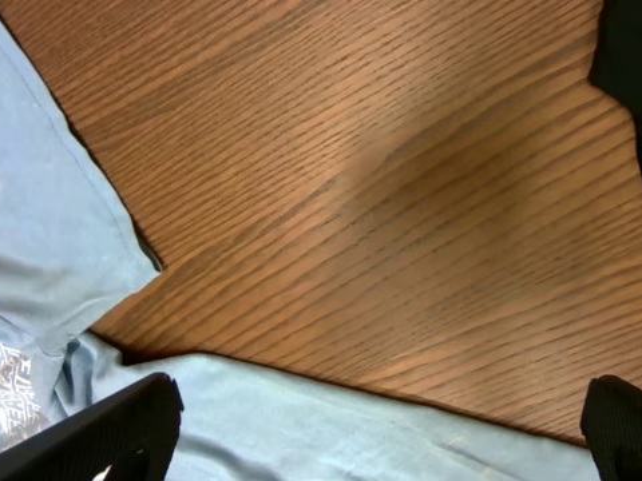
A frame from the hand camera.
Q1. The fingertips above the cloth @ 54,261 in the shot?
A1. No.

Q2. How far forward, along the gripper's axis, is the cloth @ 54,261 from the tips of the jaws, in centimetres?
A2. About 17.8 centimetres.

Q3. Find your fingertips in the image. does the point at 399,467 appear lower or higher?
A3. Lower.

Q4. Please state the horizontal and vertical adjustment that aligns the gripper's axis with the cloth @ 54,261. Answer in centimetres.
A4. 21.7 centimetres to the left, then 6.0 centimetres down.

